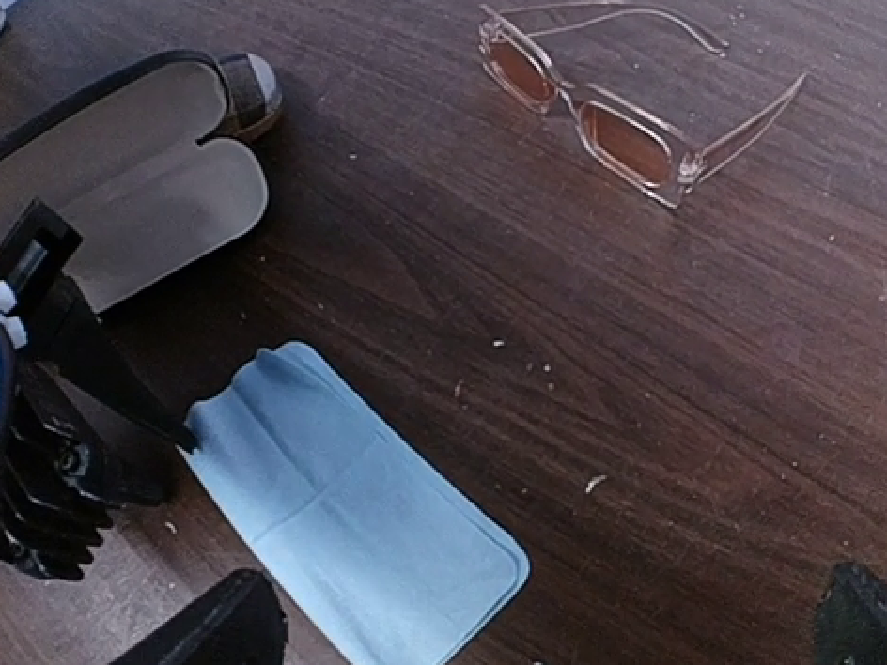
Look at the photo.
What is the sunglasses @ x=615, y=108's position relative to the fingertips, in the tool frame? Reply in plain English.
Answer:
3.2 cm right, 4.4 cm up and 21.3 cm forward from the fingertips.
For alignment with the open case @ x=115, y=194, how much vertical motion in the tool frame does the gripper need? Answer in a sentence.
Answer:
Go 1.7 cm up.
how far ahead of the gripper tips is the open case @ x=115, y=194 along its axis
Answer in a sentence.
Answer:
I'd say 19.0 cm.
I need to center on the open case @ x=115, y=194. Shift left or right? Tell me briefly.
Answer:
Going by the photo, left.
